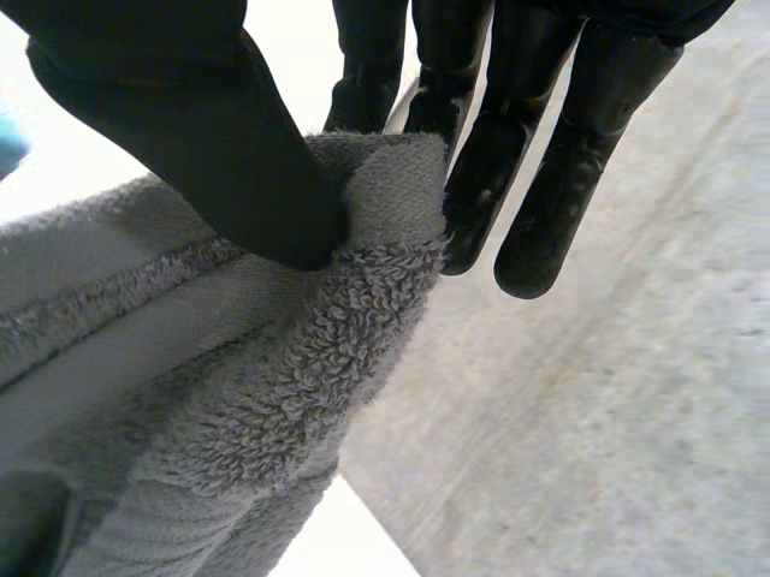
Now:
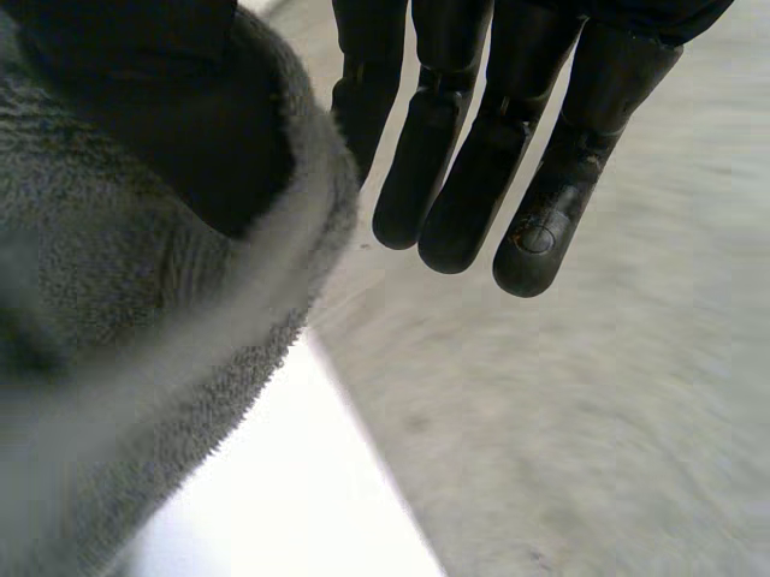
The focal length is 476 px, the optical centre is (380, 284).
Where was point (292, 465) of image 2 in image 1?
out of view
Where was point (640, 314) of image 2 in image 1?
[713, 490]
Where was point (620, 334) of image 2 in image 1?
[701, 515]
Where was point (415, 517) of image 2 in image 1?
out of view
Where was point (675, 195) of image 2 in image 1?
[702, 363]
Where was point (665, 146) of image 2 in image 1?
[675, 317]
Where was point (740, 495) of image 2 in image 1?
out of view
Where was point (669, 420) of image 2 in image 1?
out of view
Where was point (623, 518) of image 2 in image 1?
out of view
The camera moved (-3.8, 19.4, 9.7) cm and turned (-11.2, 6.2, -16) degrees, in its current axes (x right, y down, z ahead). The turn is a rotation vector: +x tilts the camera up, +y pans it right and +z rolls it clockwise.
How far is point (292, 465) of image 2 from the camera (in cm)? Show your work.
Same point in image 1: out of view, so can't triangulate
Depth by eye ≈ 45.2 cm
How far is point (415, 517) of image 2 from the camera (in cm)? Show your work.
Same point in image 1: out of view, so can't triangulate
Depth by eye ≈ 60.9 cm
